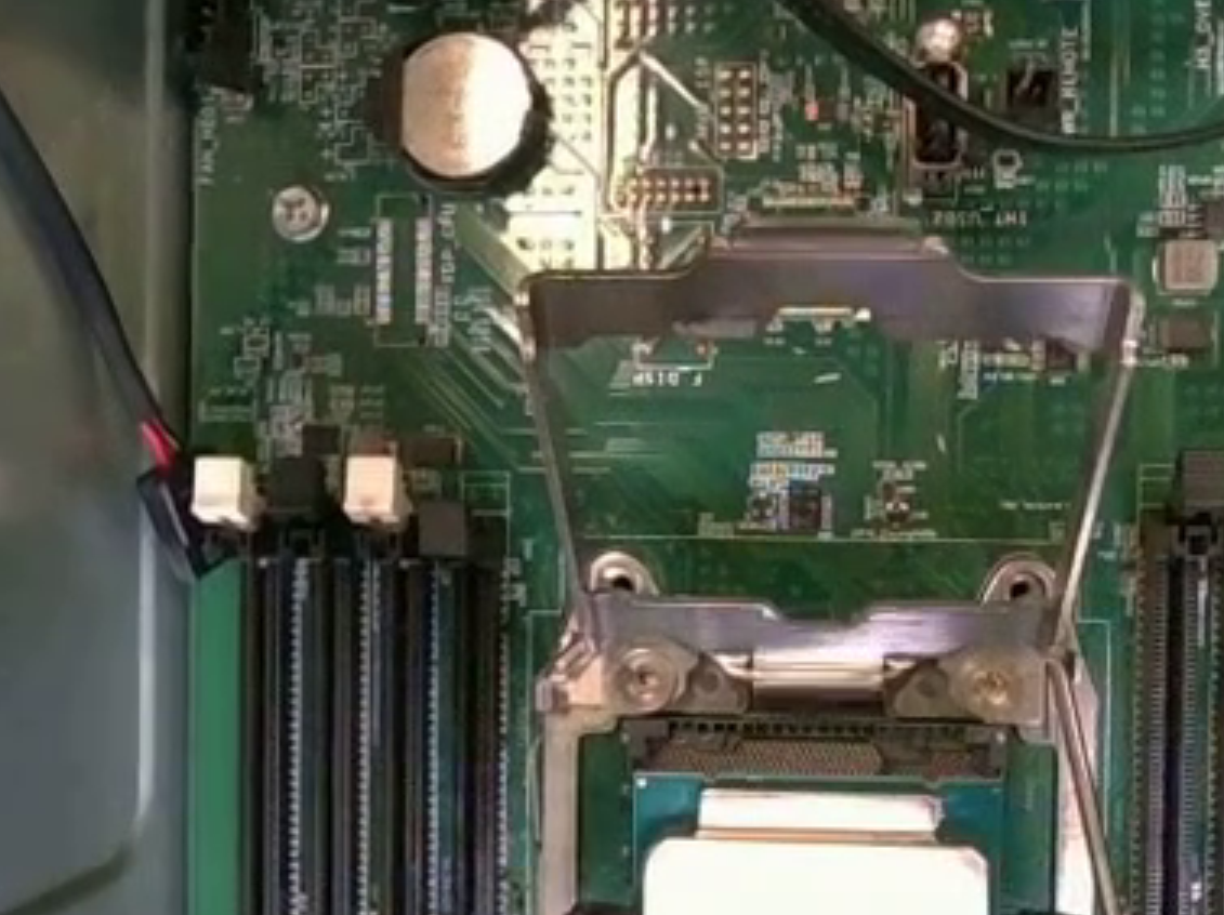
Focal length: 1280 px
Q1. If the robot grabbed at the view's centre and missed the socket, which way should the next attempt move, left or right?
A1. Right

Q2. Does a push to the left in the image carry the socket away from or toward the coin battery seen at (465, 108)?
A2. Toward

